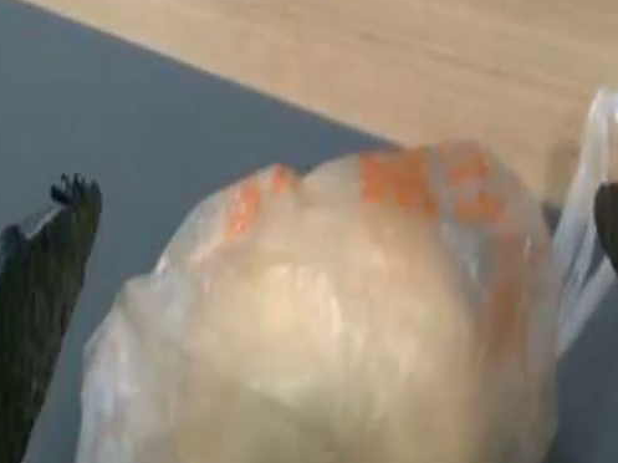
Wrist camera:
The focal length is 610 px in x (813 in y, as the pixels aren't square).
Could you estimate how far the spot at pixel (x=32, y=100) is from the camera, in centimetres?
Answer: It's 25.6 centimetres away.
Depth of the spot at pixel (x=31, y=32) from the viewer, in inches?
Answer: Roughly 11.5 inches.
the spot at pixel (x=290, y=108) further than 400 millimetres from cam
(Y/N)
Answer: N.
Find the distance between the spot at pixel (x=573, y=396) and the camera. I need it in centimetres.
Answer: It's 15.5 centimetres away.
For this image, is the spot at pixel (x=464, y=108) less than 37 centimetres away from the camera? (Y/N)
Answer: Y.
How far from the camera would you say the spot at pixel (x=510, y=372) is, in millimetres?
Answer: 113 millimetres from the camera.
